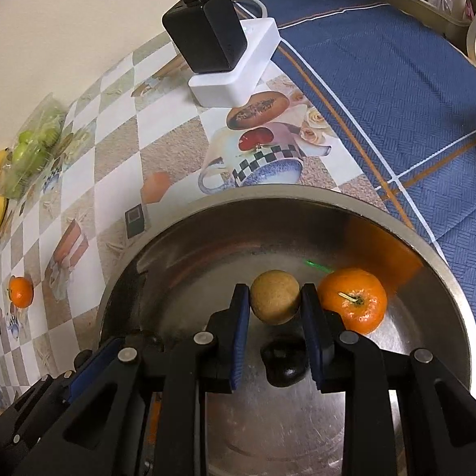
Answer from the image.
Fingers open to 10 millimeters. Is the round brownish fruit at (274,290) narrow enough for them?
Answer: Nope
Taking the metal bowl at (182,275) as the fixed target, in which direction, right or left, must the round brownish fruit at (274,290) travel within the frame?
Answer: left
